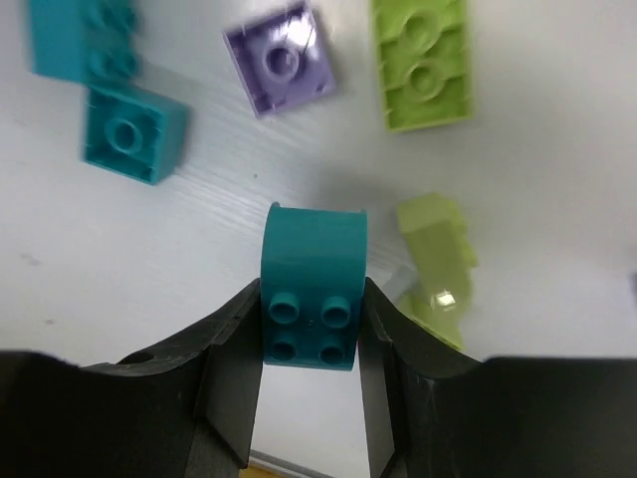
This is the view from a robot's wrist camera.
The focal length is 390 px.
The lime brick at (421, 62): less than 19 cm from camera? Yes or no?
Yes
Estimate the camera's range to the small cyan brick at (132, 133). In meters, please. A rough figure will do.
Somewhere near 0.16 m.
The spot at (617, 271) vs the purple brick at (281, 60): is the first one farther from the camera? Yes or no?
Yes
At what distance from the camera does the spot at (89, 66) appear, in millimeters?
It's about 136 mm away.
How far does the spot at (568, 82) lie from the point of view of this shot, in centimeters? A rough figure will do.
About 15 cm.
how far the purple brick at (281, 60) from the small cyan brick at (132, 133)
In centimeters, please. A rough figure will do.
Looks like 7 cm.
